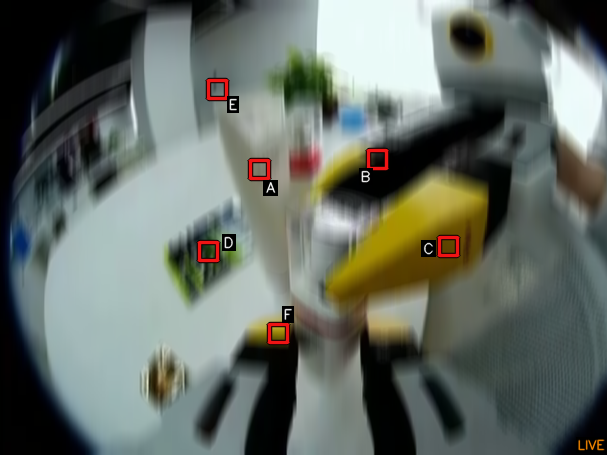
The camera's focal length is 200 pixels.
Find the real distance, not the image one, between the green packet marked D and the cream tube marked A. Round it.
8 inches
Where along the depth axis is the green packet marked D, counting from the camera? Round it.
10 inches
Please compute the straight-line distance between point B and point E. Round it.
133 inches
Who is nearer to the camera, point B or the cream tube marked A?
Point B
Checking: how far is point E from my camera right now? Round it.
93 inches
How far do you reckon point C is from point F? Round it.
3 inches
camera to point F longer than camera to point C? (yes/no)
Yes
